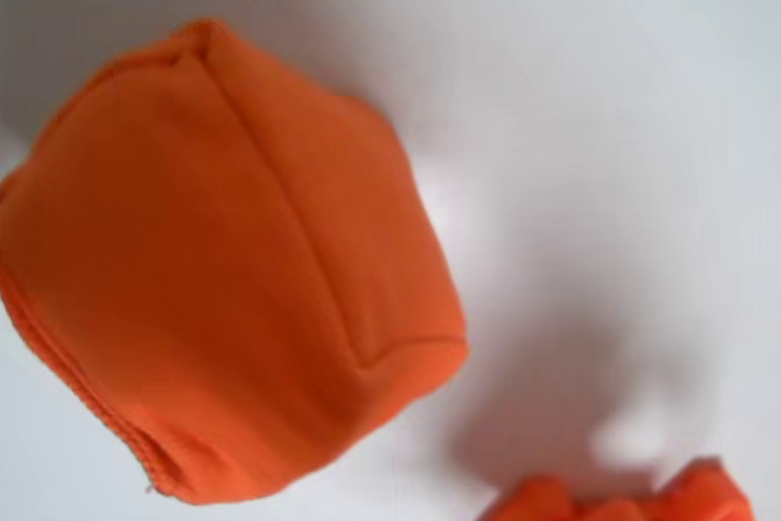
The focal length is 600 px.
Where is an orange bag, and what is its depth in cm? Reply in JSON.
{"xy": [211, 248], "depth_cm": 8.1}
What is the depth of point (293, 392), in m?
0.084
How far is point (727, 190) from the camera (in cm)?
14.4
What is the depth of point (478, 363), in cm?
15.9
